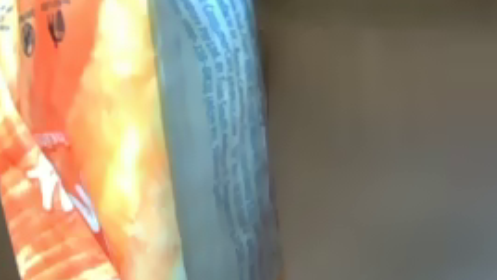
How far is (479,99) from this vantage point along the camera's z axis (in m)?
0.426

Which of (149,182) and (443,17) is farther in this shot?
(443,17)

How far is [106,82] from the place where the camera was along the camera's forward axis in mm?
71

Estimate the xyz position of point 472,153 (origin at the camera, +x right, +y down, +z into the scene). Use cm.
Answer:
(14.8, 0.8, 41.2)

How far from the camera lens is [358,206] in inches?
16.59

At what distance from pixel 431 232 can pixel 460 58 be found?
131 millimetres

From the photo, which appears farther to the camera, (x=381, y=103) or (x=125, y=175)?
(x=381, y=103)

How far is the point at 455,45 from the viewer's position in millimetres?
448

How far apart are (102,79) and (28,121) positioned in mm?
27

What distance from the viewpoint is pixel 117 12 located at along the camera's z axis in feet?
0.226

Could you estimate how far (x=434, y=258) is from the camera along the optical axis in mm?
392

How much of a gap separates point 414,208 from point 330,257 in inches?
2.51

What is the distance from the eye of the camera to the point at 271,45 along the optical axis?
49.7 cm

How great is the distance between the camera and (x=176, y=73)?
2.84 inches

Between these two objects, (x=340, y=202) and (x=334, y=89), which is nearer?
(x=340, y=202)

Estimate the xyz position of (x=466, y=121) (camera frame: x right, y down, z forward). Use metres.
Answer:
(0.148, -0.013, 0.422)

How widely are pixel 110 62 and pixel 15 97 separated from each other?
3.0cm
